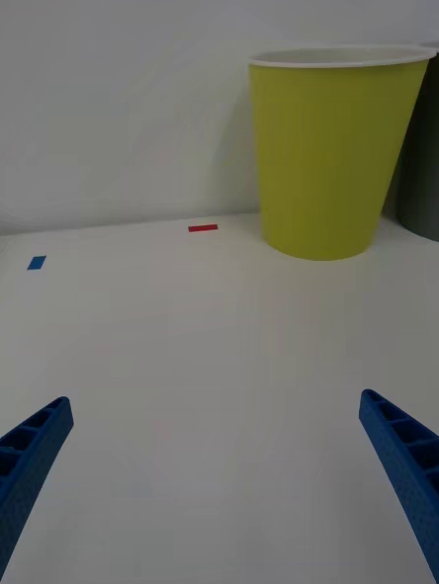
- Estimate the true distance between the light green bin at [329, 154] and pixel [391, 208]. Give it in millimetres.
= 261
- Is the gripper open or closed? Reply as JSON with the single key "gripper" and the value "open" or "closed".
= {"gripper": "open"}
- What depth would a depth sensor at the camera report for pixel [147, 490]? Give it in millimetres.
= 267
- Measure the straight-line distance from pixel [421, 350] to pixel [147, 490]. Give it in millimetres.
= 276
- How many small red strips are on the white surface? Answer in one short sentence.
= There is one small red strip on the white surface.
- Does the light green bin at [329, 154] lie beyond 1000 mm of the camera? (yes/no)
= no
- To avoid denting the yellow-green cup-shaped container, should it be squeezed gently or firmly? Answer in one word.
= Gently
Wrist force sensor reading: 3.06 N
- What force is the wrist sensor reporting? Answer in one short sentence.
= The wrist sensor is reporting a force of 3.06 N.
